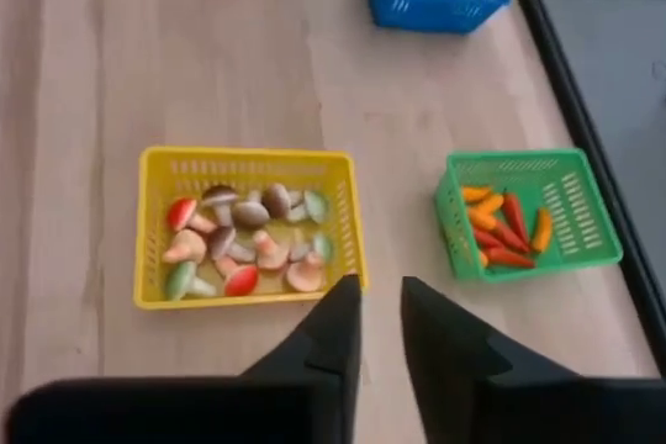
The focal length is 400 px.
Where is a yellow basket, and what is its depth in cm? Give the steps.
Pixel: (183, 170)
Opposite edges: (137, 228), (360, 228)
Apparent span = 360 - 137 = 223 px
Actual span ~ 15.0 cm
Distance = focal length * actual span / apparent span = 400 * 15.0 / 223 = 26.9 cm
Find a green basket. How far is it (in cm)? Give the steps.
Pixel: (546, 174)
Opposite edges: (441, 223), (600, 198)
Apparent span = sqrt((600 - 441)**2 + (223 - 198)**2) = 161 px
Actual span ~ 15.2 cm
Distance = focal length * actual span / apparent span = 400 * 15.2 / 161 = 37.8 cm
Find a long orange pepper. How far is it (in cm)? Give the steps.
Pixel: (511, 207)
Opposite edges: (507, 192), (520, 239)
Apparent span = sqrt((520 - 507)**2 + (239 - 192)**2) = 49 px
Actual span ~ 4.8 cm
Distance = focal length * actual span / apparent span = 400 * 4.8 / 49 = 39.2 cm
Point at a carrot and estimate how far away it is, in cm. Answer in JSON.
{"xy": [544, 226], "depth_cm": 39.4}
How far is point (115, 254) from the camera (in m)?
0.297
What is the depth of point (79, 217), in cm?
29.9
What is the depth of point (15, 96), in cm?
31.5
